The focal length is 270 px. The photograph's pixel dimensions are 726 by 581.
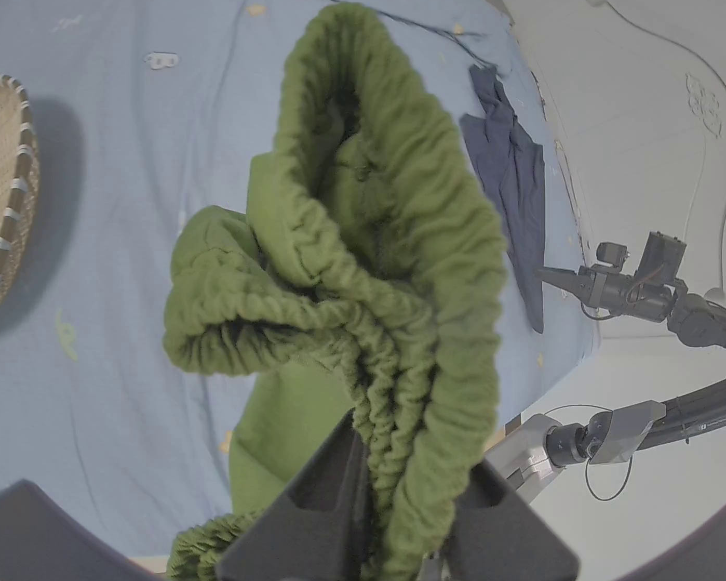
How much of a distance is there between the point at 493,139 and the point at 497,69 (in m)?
0.333

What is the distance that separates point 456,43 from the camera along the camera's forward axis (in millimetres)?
538

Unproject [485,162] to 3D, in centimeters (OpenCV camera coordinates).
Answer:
(26.3, -27.7, 50.6)

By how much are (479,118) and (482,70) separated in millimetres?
218

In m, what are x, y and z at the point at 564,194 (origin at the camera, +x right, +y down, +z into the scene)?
(0.678, -0.318, 0.721)

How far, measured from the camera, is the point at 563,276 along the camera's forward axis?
308 millimetres

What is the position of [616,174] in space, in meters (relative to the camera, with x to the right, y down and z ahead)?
(0.823, -0.368, 0.599)

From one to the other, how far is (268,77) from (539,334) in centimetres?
73.4

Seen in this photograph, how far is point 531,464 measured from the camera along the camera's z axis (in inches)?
16.73

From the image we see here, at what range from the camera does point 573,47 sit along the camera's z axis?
23.38 inches

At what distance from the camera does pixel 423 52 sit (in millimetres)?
466

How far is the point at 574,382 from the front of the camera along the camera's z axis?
66.9 centimetres

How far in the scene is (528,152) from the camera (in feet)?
1.959

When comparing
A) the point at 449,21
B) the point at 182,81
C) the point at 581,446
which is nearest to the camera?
the point at 182,81

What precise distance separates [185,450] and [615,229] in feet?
3.746

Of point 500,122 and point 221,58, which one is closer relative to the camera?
point 221,58

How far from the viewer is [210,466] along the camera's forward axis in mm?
251

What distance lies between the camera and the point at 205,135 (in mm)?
272

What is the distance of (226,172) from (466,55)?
733 millimetres

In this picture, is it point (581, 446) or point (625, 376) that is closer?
point (581, 446)

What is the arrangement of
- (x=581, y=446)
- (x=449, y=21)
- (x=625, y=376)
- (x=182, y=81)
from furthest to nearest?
(x=625, y=376)
(x=449, y=21)
(x=581, y=446)
(x=182, y=81)

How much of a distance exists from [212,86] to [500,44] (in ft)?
2.753

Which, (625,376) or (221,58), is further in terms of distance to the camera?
(625,376)
